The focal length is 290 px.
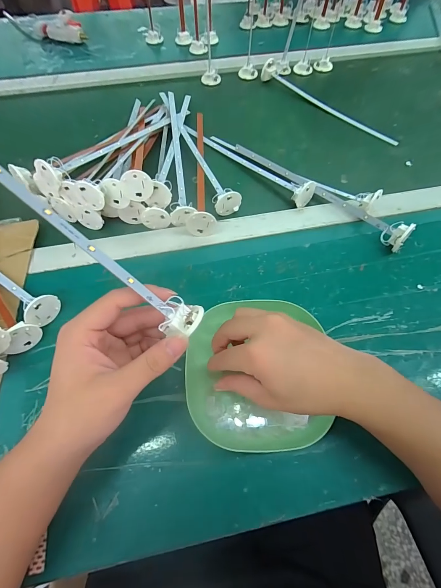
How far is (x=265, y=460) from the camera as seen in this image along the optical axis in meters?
0.272

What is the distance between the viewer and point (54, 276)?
36.3 centimetres

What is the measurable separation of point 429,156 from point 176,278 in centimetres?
47.2

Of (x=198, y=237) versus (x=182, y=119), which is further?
(x=182, y=119)

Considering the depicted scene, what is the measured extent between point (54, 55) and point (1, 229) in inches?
19.60

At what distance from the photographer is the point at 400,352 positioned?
318mm

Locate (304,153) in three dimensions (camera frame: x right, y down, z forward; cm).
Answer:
(14.3, -23.9, 48.9)

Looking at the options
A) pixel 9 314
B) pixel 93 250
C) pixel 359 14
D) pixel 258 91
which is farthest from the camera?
pixel 359 14

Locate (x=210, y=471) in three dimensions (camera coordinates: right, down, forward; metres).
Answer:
(-0.009, 0.165, 0.269)

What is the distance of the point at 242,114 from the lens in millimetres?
536

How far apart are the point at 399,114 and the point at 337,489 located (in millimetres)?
630

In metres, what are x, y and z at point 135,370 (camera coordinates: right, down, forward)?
(-0.056, 0.051, 0.193)

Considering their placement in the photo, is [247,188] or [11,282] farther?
[247,188]

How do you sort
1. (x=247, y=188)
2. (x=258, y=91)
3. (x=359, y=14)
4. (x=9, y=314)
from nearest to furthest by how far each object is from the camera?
(x=9, y=314) → (x=247, y=188) → (x=258, y=91) → (x=359, y=14)

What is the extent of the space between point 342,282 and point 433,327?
0.110 metres

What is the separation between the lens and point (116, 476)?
264 millimetres

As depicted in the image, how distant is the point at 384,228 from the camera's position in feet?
1.227

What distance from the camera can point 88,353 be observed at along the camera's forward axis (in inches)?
7.82

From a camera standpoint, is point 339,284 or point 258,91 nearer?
point 339,284

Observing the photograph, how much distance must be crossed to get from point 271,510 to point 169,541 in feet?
0.299

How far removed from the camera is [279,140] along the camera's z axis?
1.647 feet

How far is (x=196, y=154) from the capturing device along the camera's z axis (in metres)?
0.454

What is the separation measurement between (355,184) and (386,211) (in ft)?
0.229
